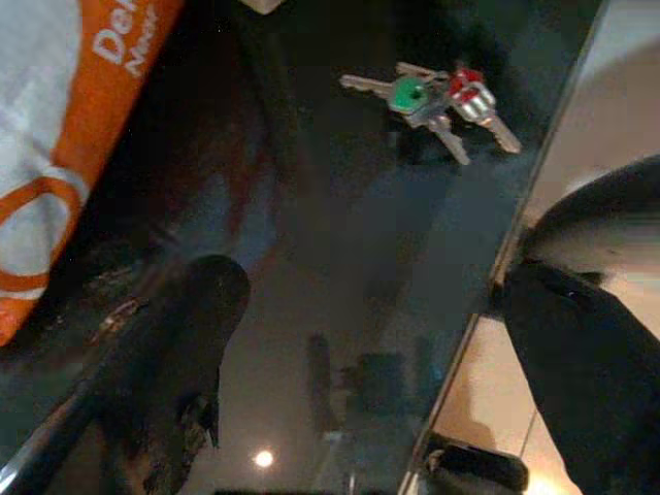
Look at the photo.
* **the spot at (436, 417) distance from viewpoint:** 20.8 cm
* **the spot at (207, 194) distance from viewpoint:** 24.2 cm
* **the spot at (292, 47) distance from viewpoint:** 26.0 cm
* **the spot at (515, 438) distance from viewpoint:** 79.9 cm
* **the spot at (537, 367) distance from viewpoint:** 8.7 cm
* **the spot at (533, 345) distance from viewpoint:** 8.9 cm
